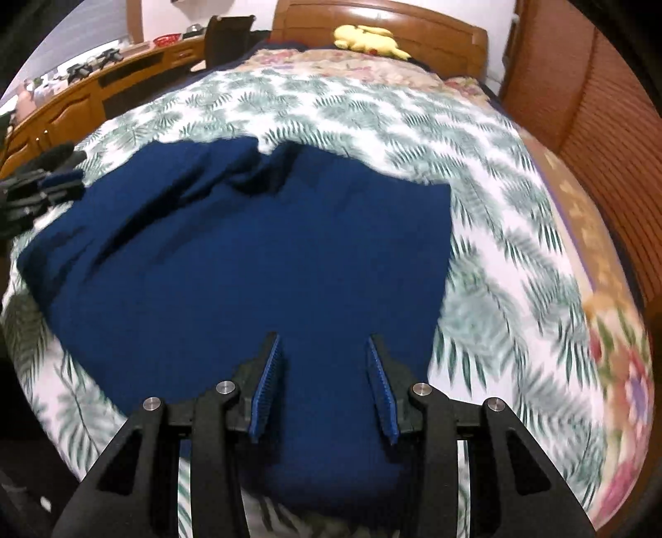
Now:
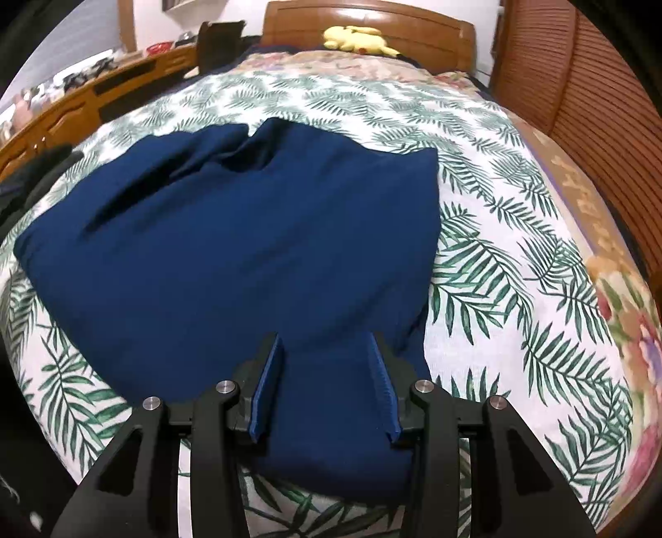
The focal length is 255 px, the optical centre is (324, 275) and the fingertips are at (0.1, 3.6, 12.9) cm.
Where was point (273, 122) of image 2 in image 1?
[285, 146]
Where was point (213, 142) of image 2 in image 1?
[223, 162]
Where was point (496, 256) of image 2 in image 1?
[499, 297]
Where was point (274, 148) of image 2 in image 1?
[287, 174]
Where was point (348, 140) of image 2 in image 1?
[362, 166]
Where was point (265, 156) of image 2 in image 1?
[278, 181]
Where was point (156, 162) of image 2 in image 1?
[163, 180]
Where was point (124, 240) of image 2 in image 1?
[136, 261]
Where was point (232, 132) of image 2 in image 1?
[242, 150]
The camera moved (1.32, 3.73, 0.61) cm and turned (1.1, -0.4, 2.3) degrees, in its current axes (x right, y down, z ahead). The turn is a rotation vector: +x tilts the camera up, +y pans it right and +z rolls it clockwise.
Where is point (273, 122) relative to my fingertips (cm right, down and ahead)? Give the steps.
Same point in image 1: (285, 146)
Lens distortion: too large to triangulate
Estimated depth ≈ 26.0 cm
Right of the camera ≈ -6.1 cm
Down from the camera ≈ -18.2 cm
From the fingertips = (right, down, depth) − fingertips = (-6.1, -18.2, 26.0) − (0.1, 3.6, 12.9) = (-6.2, -21.8, 13.1) cm
Between the fingers? no
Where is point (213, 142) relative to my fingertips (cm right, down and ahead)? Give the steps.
Same point in image 1: (223, 162)
Lens distortion: too large to triangulate
Estimated depth ≈ 24.8 cm
Right of the camera ≈ -13.0 cm
Down from the camera ≈ -15.5 cm
From the fingertips = (right, down, depth) − fingertips = (-13.0, -15.5, 24.8) − (0.1, 3.6, 12.9) = (-13.1, -19.1, 11.9) cm
Between the fingers? no
